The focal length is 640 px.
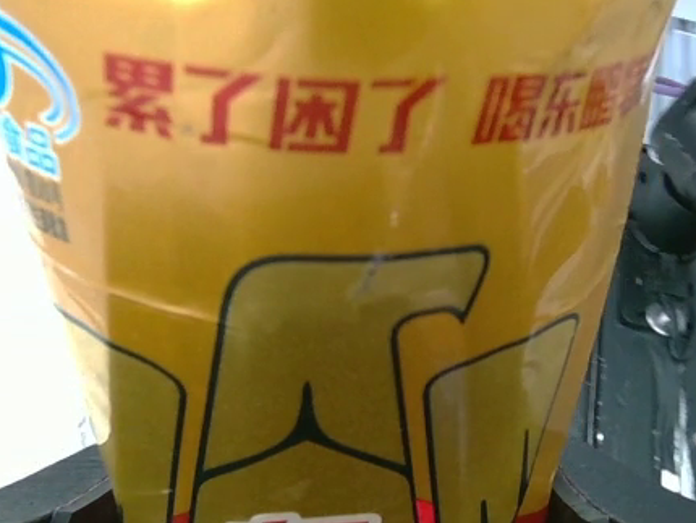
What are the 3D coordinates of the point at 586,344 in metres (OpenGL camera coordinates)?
(0.028, -0.010, -0.071)

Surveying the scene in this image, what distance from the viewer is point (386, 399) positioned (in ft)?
0.202

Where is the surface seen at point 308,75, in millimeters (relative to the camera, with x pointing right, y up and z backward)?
(-3, 14, -50)

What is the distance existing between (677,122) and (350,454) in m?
0.456

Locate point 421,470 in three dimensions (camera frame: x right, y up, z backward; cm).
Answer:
(0.8, -2.2, -6.5)

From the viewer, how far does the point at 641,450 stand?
430 mm

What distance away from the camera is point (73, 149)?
55 millimetres

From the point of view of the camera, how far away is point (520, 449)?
0.069m

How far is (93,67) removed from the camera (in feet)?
0.168

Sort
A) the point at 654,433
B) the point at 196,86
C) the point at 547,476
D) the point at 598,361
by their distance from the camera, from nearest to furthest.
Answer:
the point at 196,86 < the point at 547,476 < the point at 654,433 < the point at 598,361

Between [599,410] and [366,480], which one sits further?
[599,410]

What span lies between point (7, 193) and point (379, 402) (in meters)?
0.536

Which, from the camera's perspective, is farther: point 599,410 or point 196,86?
point 599,410

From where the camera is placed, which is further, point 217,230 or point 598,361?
point 598,361

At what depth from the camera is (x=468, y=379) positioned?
0.206ft

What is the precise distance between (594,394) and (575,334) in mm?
426

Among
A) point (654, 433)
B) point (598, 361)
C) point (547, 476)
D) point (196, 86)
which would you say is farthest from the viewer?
point (598, 361)

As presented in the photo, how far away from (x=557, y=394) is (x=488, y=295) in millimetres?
19

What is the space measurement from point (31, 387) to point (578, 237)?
44.5cm

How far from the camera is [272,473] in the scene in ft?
0.209

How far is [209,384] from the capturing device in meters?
0.061

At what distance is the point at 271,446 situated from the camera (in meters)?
0.063

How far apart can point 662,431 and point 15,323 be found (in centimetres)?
47.0
